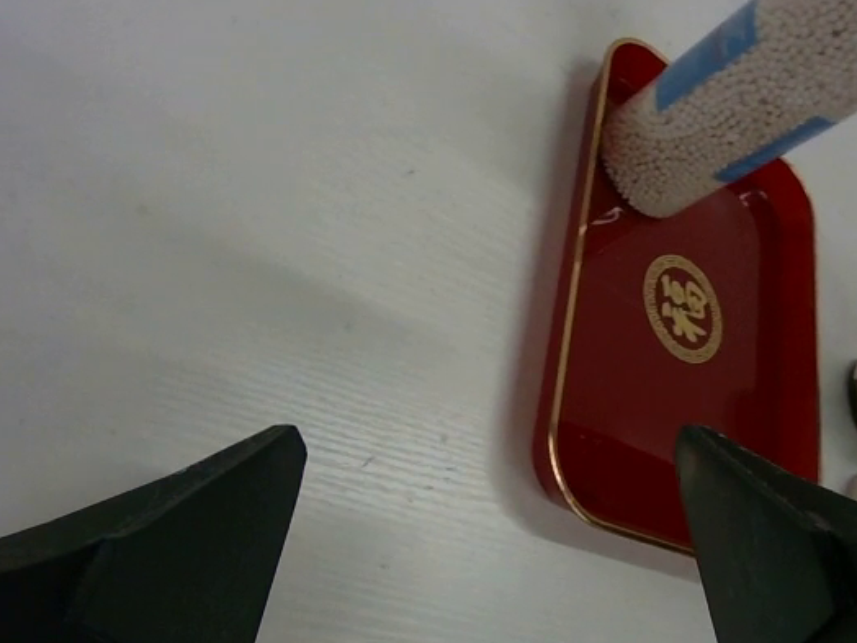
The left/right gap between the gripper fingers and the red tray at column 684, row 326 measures nine centimetres right.
